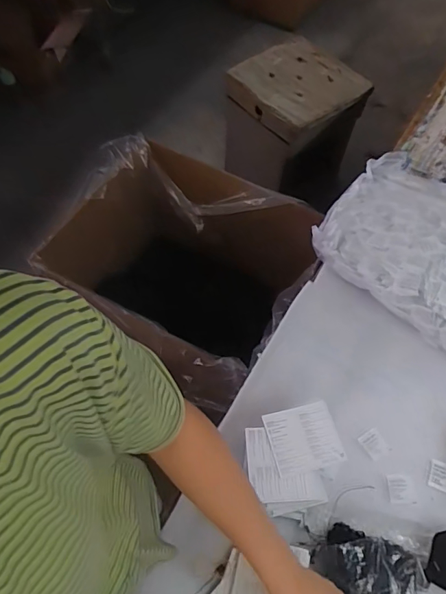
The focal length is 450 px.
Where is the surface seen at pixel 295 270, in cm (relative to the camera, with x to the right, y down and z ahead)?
(21.4, -7.8, 132.0)

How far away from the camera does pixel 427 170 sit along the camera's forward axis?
105.1 cm

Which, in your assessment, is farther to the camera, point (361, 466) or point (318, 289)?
point (318, 289)

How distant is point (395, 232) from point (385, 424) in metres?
0.34

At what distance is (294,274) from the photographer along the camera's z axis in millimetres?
1326

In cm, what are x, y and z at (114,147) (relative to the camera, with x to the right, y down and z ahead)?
(-30.2, -41.7, 124.2)

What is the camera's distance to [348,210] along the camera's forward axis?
0.90 m

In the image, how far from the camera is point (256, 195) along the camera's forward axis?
124.0cm

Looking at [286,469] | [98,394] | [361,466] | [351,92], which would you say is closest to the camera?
[98,394]

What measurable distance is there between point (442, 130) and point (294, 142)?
1.988 ft

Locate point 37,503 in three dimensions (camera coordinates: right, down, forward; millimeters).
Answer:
(-105, 117, 253)

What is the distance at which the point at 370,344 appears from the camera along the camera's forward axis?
805 mm

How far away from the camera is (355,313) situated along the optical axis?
82.9 cm

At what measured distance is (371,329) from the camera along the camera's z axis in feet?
2.68

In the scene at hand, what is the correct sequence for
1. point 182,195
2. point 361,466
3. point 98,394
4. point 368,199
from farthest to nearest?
point 182,195, point 368,199, point 361,466, point 98,394

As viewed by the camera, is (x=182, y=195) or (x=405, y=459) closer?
(x=405, y=459)

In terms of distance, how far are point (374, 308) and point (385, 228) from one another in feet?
0.49

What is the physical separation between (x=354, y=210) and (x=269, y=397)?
0.42m

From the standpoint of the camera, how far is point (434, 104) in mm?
1178

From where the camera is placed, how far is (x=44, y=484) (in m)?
0.26

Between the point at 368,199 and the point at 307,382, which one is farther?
the point at 368,199

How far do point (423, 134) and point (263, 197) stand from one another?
1.401 ft

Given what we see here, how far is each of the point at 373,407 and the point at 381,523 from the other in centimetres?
18.1
